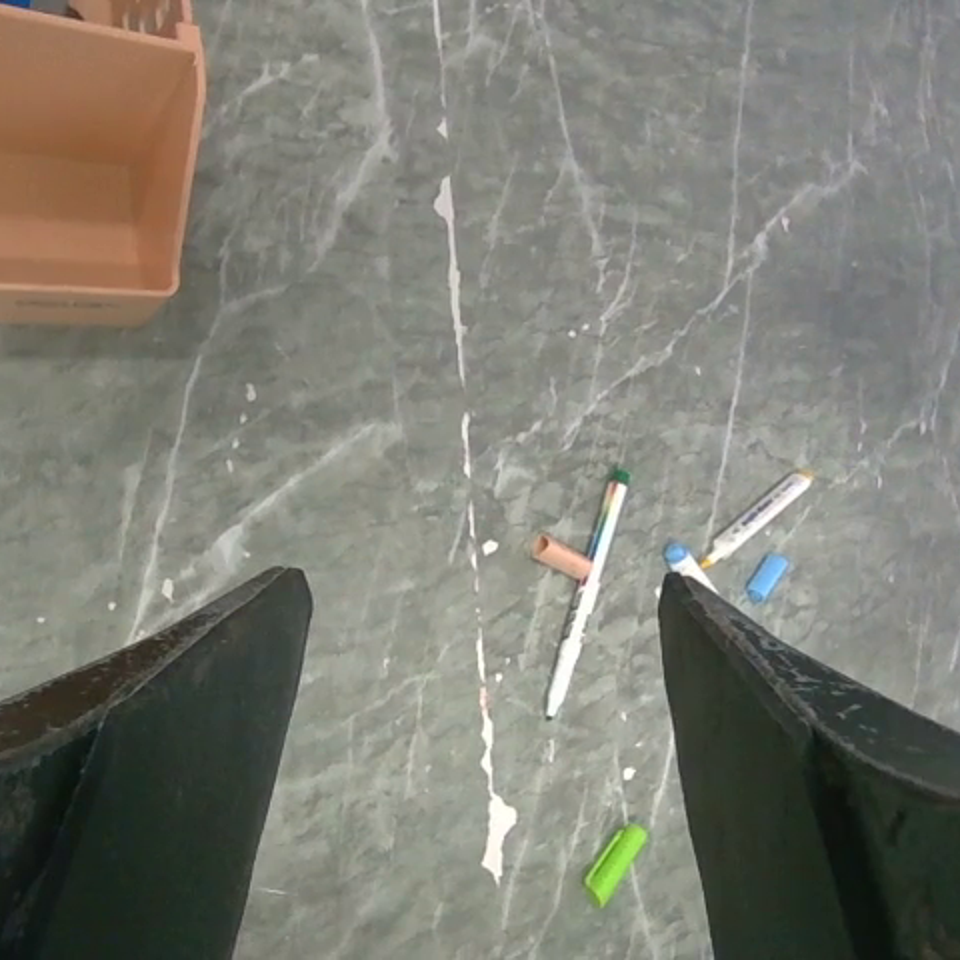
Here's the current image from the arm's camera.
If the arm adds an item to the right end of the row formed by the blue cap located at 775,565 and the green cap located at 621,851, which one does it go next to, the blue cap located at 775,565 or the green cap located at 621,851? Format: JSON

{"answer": "the blue cap"}

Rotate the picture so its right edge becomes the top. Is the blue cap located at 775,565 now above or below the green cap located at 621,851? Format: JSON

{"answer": "above"}

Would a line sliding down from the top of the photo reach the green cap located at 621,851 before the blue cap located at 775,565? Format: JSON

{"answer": "no"}

